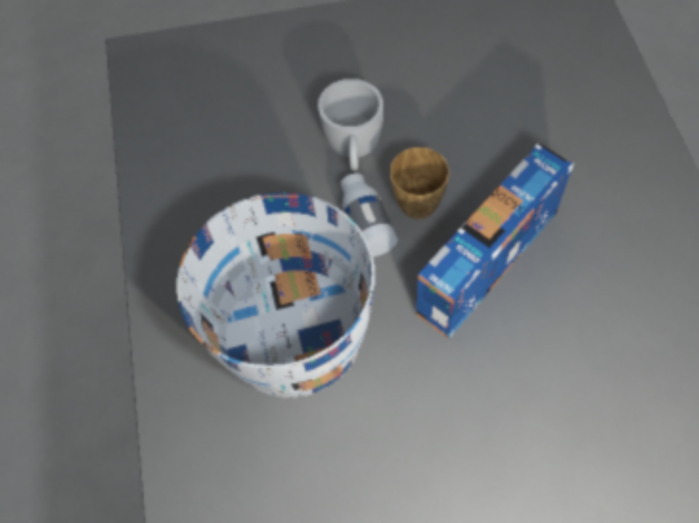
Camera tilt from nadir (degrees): 28°
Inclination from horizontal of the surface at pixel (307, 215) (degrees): 85°
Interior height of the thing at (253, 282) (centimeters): 13.8 centimetres
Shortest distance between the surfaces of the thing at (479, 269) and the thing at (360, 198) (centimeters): 7.3 centimetres
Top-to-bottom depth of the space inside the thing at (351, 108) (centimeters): 6.0 centimetres
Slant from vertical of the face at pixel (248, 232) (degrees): 7°
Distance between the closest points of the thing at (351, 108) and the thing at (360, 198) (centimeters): 0.9 centimetres
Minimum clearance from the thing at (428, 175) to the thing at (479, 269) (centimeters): 6.0 centimetres
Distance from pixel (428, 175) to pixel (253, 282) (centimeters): 25.1 centimetres
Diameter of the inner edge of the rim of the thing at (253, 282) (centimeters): 18.8 centimetres
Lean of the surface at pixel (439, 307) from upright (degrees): 0°
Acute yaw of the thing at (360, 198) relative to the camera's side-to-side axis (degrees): 71°
